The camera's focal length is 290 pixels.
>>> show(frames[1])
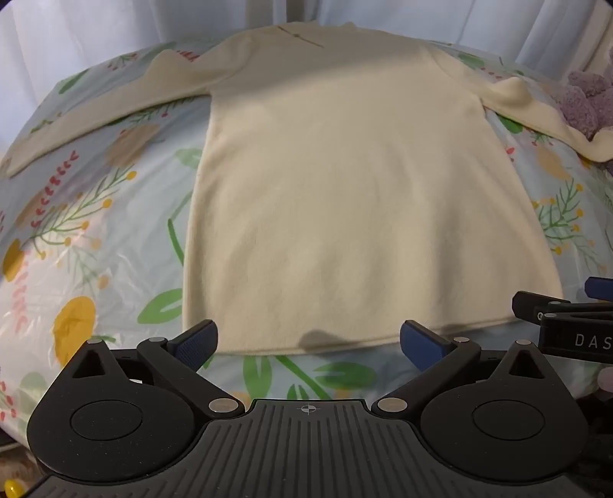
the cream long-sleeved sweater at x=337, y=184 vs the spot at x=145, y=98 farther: The spot at x=145, y=98.
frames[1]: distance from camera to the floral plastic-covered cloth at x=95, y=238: 23.6 centimetres.
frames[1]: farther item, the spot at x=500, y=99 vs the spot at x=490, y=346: The spot at x=500, y=99.
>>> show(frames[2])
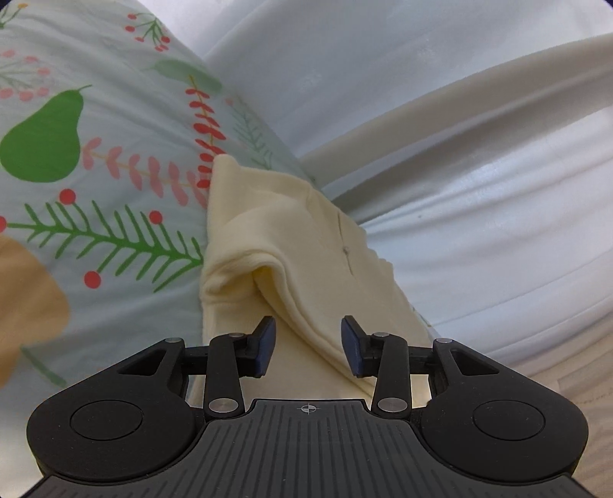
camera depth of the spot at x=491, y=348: 60.1 centimetres.
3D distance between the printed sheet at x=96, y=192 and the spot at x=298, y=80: 25.8 centimetres.
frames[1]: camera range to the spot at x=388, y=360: 20.0 centimetres.
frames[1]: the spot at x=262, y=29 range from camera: 39.0 centimetres.
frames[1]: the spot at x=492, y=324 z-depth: 21.1 centimetres.
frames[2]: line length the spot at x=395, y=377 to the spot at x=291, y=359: 13.6 centimetres.
